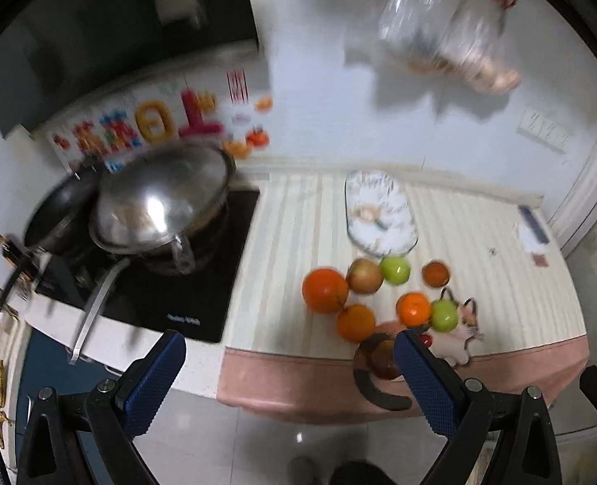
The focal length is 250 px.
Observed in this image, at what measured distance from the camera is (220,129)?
1.855 ft

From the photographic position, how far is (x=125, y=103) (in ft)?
1.54

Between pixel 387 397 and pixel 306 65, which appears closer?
pixel 387 397

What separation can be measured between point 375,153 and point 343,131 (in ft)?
0.34

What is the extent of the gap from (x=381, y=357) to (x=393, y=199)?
38.6 centimetres

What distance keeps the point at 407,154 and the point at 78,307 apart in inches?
36.06

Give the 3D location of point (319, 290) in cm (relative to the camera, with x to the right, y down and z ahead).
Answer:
(3.4, 7.6, 39.6)

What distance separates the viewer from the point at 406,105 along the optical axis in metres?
0.48

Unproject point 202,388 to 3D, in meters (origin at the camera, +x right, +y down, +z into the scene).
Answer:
(-0.160, 0.243, 0.349)

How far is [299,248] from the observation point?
0.52 m

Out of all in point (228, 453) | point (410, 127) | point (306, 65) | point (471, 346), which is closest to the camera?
point (471, 346)

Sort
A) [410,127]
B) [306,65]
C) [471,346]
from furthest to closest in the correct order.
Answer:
[410,127] > [306,65] > [471,346]

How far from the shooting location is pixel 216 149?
1.595ft

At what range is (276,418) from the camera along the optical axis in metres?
0.34

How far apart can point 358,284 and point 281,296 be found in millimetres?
140

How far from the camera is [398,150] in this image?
584 mm

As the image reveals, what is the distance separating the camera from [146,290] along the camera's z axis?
0.46m

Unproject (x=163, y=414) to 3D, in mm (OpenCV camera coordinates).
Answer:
(-657, 829, 888)

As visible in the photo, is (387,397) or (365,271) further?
(365,271)

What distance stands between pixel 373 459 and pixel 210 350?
0.96 metres

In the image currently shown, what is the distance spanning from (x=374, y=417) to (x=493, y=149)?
2.352ft

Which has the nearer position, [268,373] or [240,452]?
[268,373]

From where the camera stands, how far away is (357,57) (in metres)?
0.41
